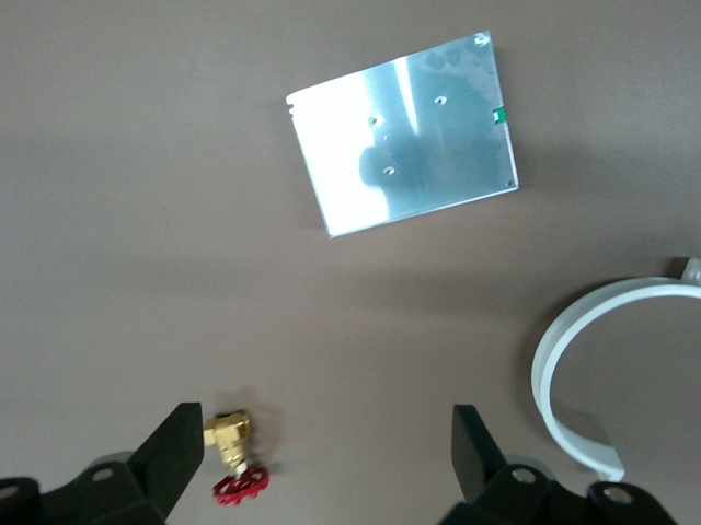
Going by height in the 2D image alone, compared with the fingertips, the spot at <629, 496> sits lower.
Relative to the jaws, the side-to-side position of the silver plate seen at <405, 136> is 43 mm right.
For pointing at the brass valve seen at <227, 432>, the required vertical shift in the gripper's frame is down.
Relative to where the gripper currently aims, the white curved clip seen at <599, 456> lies 212 mm right and 109 mm down.
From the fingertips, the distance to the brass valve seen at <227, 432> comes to 253 mm.
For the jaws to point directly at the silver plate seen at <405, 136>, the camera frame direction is up.
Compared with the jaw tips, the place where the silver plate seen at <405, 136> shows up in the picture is higher.
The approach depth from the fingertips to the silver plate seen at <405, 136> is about 120 mm.
